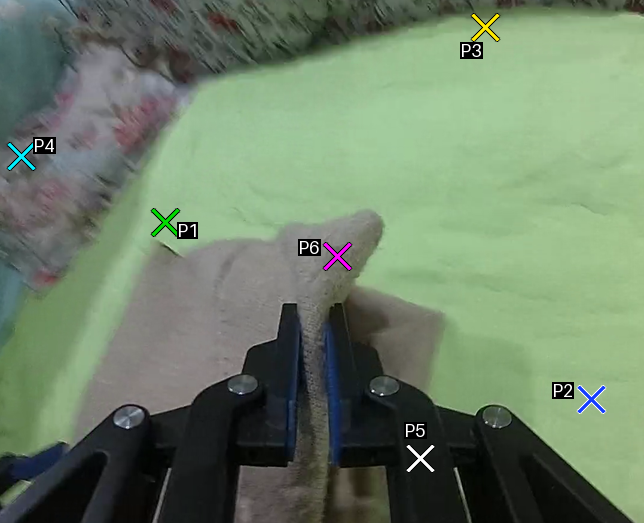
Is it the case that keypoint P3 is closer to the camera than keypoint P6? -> Nope.
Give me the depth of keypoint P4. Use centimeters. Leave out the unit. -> 40.8
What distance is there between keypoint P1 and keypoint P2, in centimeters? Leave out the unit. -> 39.8
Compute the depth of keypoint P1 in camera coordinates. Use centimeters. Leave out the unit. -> 37.4
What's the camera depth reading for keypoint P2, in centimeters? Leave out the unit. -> 13.5
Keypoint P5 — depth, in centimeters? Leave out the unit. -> 6.0
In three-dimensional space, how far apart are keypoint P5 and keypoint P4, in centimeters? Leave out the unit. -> 61.9
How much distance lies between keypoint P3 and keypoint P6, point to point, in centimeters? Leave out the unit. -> 27.7
